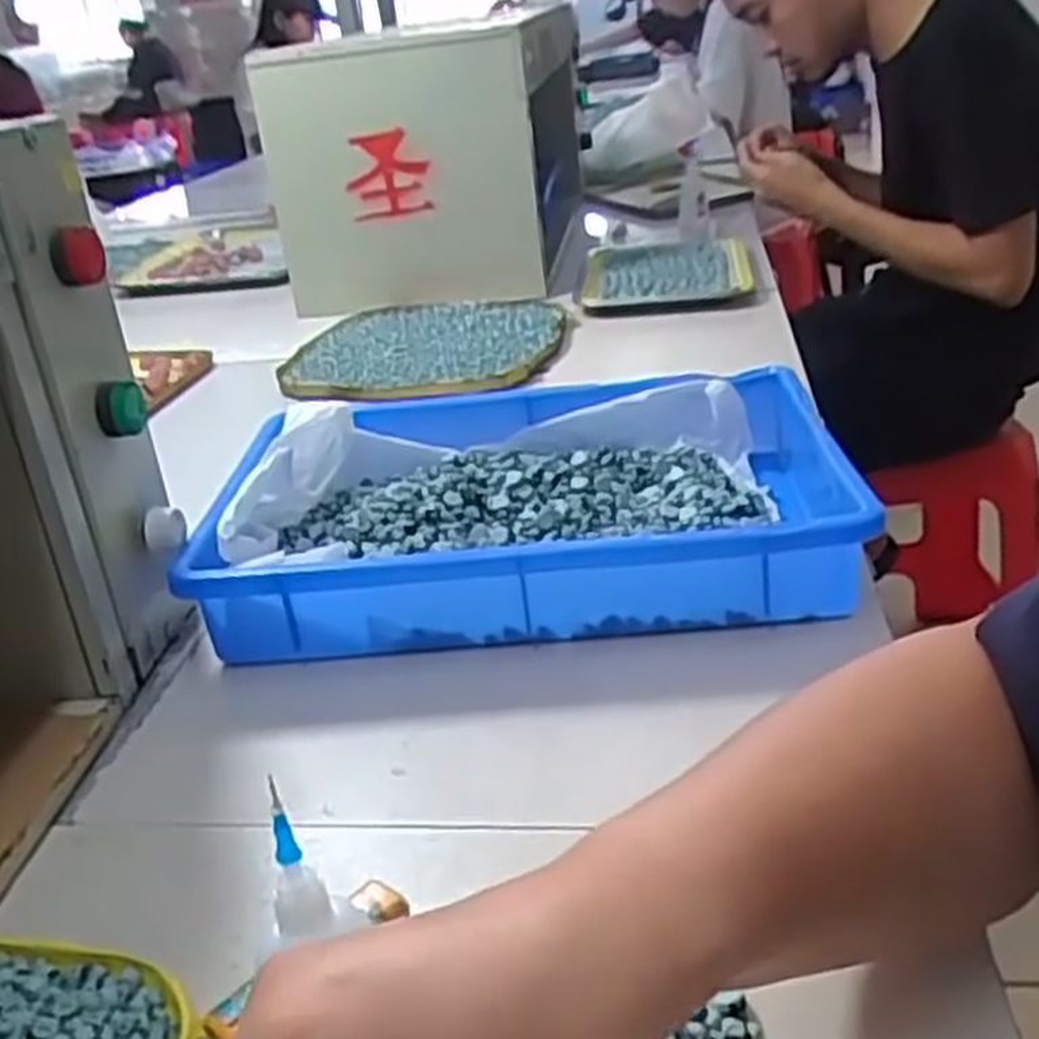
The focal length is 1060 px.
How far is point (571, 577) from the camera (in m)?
0.606
